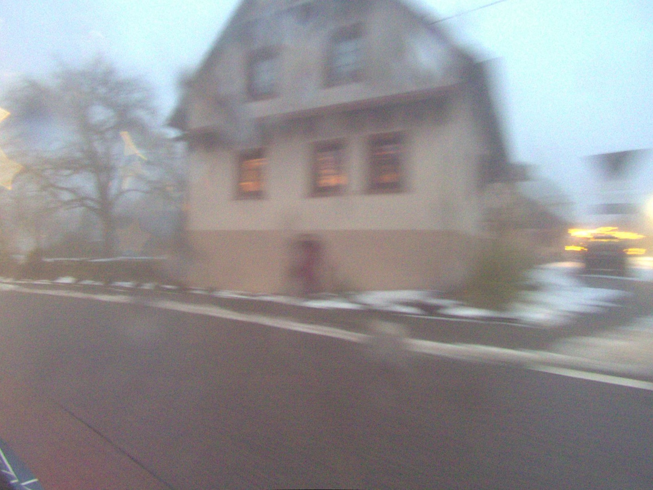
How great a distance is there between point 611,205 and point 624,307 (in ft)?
6.21

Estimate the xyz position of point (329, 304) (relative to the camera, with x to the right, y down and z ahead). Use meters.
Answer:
(0.07, 1.25, 8.85)

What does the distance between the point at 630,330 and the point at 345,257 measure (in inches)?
234

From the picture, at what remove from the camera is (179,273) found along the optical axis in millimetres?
12906

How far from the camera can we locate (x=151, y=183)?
1919 cm

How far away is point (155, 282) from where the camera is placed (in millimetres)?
13423

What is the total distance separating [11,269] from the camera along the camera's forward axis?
55.6 ft

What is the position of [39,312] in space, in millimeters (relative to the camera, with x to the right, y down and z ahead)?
(-6518, 1507, 9142)

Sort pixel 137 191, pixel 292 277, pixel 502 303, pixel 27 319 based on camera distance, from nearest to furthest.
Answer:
pixel 502 303, pixel 27 319, pixel 292 277, pixel 137 191

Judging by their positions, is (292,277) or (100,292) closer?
(292,277)

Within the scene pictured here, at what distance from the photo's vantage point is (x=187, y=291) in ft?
39.8

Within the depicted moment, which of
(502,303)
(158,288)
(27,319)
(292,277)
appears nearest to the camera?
(502,303)

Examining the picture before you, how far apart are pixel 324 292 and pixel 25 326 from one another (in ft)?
21.0

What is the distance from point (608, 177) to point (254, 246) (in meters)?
8.47

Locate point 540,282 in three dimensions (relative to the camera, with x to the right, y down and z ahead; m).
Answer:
(3.88, 0.66, 7.46)

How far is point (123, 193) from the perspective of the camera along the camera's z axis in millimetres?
21261

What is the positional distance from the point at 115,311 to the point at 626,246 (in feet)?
51.3

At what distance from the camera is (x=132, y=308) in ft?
30.9

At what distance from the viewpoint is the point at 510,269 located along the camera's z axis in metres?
7.64

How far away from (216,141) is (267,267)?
32.0ft

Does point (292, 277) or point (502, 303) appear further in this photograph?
point (292, 277)

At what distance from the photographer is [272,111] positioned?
5.27 feet

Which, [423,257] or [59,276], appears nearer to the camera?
[423,257]
